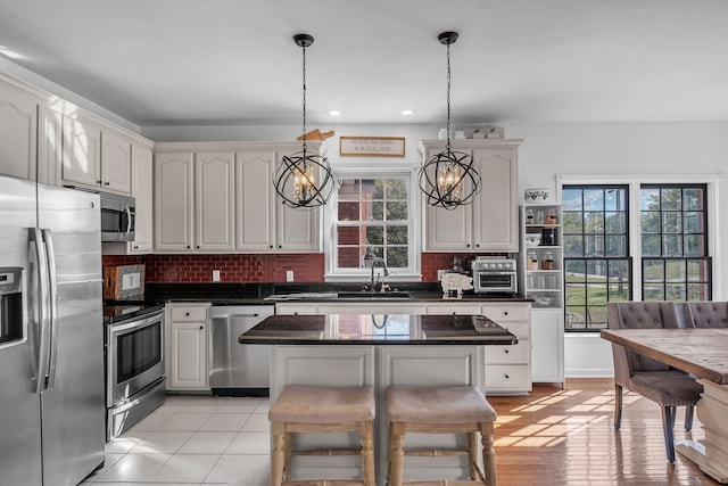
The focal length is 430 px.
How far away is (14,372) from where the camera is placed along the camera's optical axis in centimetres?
202

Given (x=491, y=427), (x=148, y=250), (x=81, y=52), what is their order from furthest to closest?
1. (x=148, y=250)
2. (x=81, y=52)
3. (x=491, y=427)

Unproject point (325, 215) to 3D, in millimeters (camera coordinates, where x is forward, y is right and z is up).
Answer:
(4617, -413, 296)

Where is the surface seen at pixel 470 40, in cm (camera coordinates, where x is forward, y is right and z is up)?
(277, 69, 132)

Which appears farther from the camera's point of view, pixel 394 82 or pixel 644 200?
pixel 644 200

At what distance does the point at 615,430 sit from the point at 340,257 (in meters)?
2.91

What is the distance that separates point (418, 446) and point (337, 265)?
2629mm

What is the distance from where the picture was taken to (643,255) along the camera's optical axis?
4.64 metres

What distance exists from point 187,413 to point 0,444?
5.79 feet

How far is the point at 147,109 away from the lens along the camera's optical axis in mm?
4105

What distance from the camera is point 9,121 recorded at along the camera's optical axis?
2615 mm

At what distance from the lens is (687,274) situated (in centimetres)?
465

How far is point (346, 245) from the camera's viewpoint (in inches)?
186

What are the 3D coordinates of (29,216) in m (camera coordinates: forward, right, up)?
(2.12, -1.67, 0.13)

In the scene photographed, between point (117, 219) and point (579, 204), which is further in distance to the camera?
point (579, 204)

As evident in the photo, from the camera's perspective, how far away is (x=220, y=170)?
4262 mm

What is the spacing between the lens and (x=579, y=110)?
4.21 meters

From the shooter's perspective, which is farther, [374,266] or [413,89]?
[374,266]

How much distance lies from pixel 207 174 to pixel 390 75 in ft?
6.88

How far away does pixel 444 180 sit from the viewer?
2.56m

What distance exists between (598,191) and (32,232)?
4.97 m

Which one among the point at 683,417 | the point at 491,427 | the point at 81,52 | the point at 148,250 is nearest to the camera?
the point at 491,427

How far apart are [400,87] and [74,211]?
2.54 m
